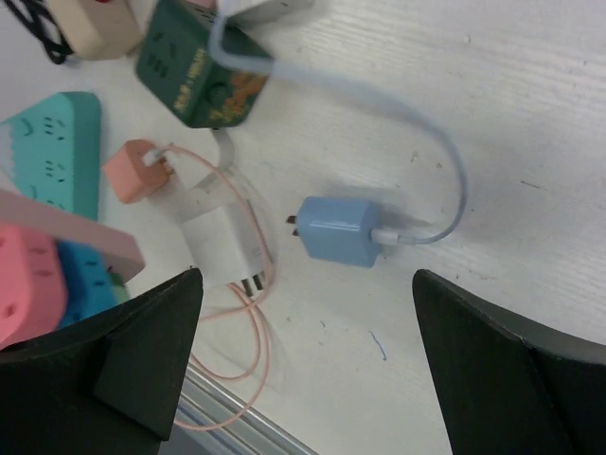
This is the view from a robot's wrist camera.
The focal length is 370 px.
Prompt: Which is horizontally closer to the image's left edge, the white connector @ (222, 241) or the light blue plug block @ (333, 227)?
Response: the white connector

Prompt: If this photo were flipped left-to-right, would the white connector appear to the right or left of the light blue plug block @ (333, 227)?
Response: right

